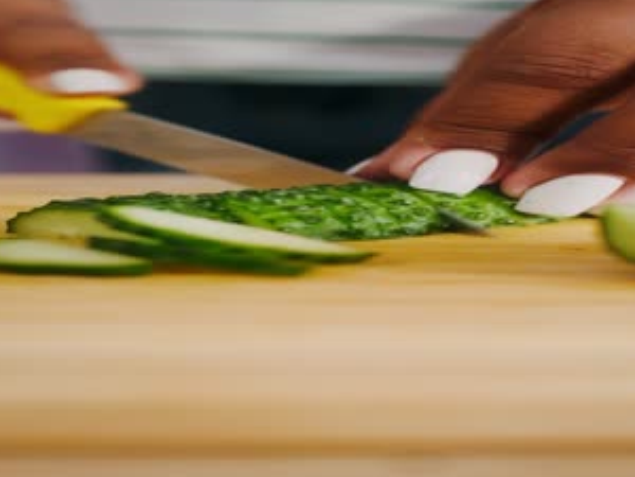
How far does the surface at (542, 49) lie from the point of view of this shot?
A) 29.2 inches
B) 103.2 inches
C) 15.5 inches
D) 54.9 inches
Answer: C) 15.5 inches
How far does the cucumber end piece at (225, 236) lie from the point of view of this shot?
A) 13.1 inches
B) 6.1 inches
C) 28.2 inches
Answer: A) 13.1 inches
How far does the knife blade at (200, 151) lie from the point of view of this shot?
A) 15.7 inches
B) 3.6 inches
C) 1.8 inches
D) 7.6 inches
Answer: A) 15.7 inches
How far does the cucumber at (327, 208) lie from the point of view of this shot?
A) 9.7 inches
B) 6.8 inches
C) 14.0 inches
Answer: C) 14.0 inches
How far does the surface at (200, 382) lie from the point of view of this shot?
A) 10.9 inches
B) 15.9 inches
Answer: A) 10.9 inches
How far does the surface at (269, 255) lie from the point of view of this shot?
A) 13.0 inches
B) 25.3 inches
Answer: A) 13.0 inches
